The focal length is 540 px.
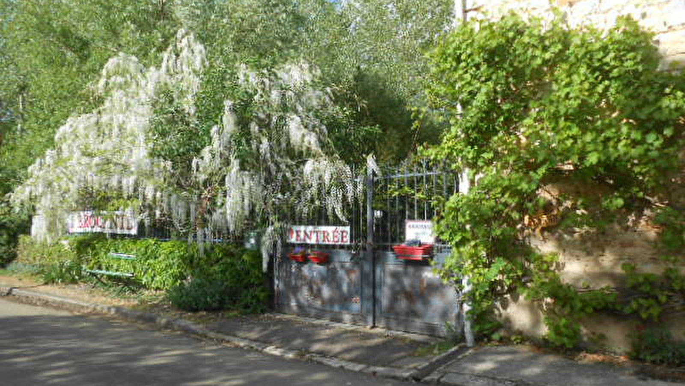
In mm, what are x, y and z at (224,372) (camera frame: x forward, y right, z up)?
(6383, -1376, -2098)

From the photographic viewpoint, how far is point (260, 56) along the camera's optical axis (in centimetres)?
1173

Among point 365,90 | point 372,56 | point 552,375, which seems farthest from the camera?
point 372,56

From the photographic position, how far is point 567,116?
6.41 meters

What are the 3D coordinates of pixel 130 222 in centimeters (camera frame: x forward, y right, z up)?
(1202, -467, -66)

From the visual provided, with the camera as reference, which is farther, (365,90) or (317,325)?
(365,90)

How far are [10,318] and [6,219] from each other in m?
8.70

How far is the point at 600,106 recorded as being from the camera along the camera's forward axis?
648cm

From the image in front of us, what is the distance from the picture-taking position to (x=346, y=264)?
885 cm

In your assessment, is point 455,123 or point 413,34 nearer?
point 455,123

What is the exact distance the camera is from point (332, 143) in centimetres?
1050

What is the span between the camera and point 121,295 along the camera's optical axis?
468 inches

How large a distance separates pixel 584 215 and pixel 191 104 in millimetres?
7183

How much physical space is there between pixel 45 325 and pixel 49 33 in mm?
12570

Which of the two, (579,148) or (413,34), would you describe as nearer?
(579,148)

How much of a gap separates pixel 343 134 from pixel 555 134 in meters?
5.22

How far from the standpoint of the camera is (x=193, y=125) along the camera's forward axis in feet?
34.1

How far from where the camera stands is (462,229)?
23.6ft

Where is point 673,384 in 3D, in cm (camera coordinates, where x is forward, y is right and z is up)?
(558, 339, -195)

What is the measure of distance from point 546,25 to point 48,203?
34.3 ft

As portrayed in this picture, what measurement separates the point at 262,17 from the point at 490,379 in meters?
15.1

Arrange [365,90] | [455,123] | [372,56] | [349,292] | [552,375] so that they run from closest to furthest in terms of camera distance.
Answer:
1. [552,375]
2. [455,123]
3. [349,292]
4. [365,90]
5. [372,56]

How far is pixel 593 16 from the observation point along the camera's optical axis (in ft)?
22.7
